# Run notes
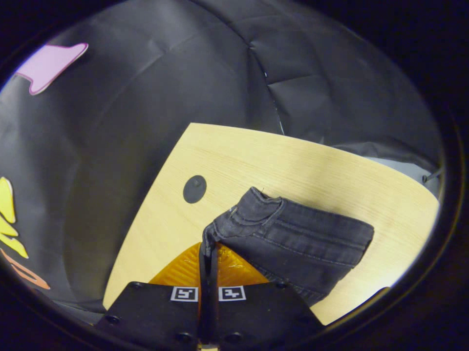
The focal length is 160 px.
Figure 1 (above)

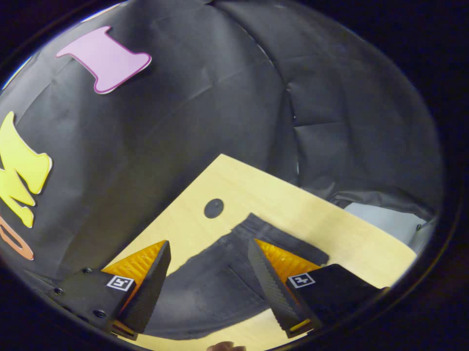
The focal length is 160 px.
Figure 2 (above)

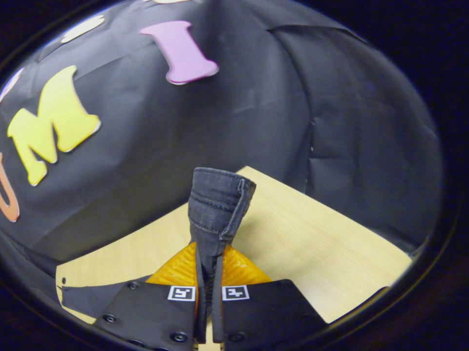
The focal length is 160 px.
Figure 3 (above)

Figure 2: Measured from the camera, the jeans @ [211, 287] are 19.2 centimetres away.
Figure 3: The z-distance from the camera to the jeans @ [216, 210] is 10.5 centimetres.
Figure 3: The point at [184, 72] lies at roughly 30.7 centimetres from the camera.
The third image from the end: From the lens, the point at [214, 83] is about 36.5 centimetres away.
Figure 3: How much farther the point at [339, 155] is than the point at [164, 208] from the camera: 24.4 centimetres.
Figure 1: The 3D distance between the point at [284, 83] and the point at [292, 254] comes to 69.6 centimetres.
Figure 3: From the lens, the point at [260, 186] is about 43.4 centimetres away.
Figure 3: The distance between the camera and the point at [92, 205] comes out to 29.3 centimetres.
